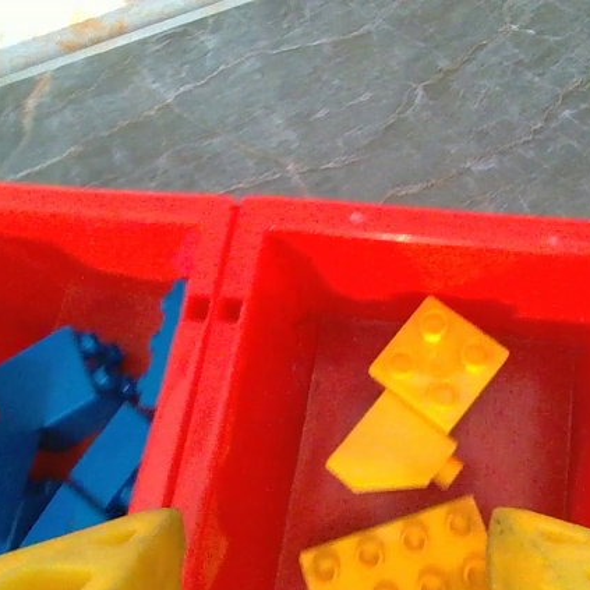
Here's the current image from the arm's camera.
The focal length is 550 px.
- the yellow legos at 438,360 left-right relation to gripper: right
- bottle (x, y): not in view
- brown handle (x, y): no brown handle in view
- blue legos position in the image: 50,391
